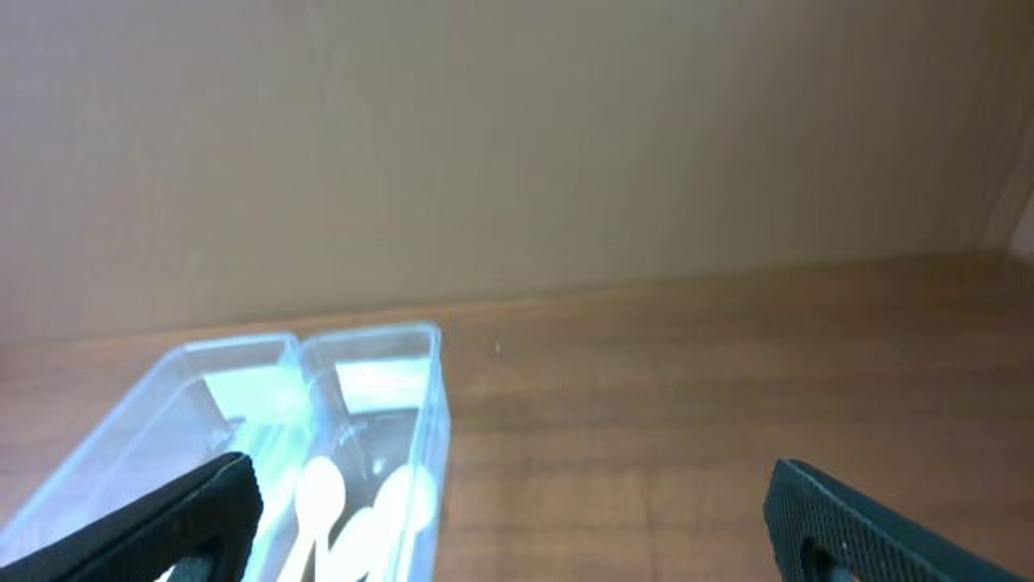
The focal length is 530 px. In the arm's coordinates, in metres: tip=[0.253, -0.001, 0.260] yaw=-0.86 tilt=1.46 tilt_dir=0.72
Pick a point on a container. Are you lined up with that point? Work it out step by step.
Container: pixel (332, 398)
Where the gripper would land if it went straight down: below the image
Offset right in the image ≈ -0.206 m
Offset up in the image ≈ 0.312 m
Image right, in the arm's axes = (cos(yaw), sin(yaw)) = (cos(-0.86), sin(-0.86)) = (0.652, -0.758)
Image up, in the arm's axes = (-sin(yaw), cos(yaw)) = (0.758, 0.652)
Move = offset right · image right + offset up · image up = -0.206 · (0.652, -0.758) + 0.312 · (0.758, 0.652) = (0.102, 0.360) m
Goal = tip + move = (0.253, -0.001) + (0.102, 0.360) = (0.355, 0.359) m
Length of the move = √(0.102² + 0.360²) = 0.374 m
Lined up (within 0.02 m)? 0.374 ≥ 0.02, so no
